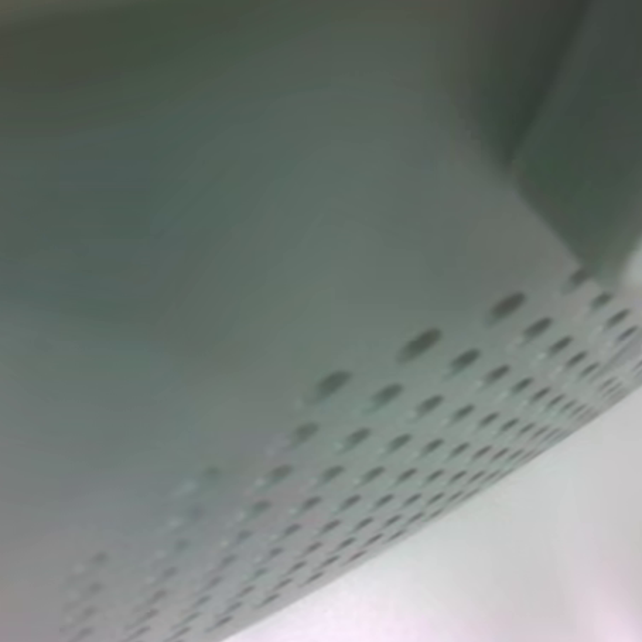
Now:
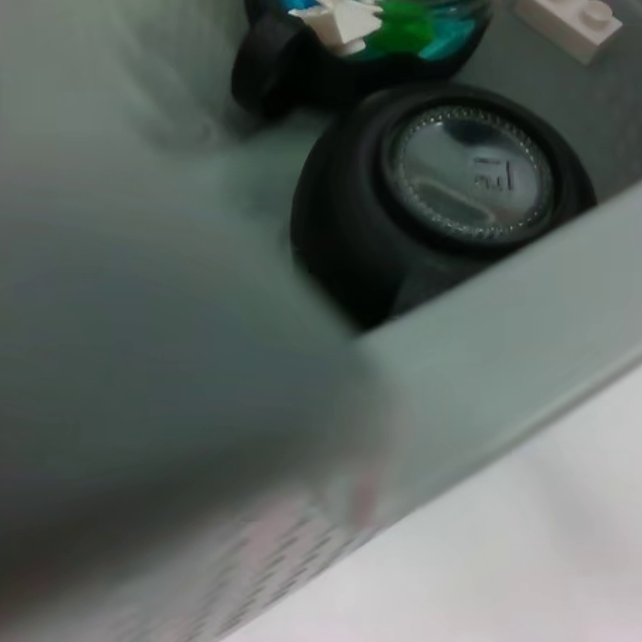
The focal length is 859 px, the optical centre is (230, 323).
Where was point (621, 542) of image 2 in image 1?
[628, 573]
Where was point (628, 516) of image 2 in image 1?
[634, 550]
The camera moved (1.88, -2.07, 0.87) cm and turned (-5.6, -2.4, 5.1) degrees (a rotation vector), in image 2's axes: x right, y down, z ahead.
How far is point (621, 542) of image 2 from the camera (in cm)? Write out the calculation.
Match in image 1: (628, 573)
Lens distortion: small
Without the rotation = (628, 573) rotated by (5.6, 2.4, -5.1) degrees = (681, 451)
Parallax in y = 451 - 542 = -91 px
Pixels from centre = 451 - 323 = 128 px
Depth = (focal length × move down - pixels from centre × move ahead) / parallax = (859 × (-2.07) - 128 × 0.87) / (-91) = (-1778.13 - 111.36) / (-91) = -1889.49 / (-91) = 20.8 cm
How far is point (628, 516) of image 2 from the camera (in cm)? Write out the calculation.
Match in image 1: (634, 550)
Lens distortion: small
Without the rotation = (634, 550) rotated by (5.6, 2.4, -5.1) degrees = (686, 428)
Parallax in y = 428 - 516 = -88 px
Pixels from centre = 428 - 323 = 105 px
Depth = (focal length × move down - pixels from centre × move ahead) / parallax = (859 × (-2.07) - 105 × 0.87) / (-88) = (-1778.13 - 91.35) / (-88) = -1869.48 / (-88) = 21.2 cm
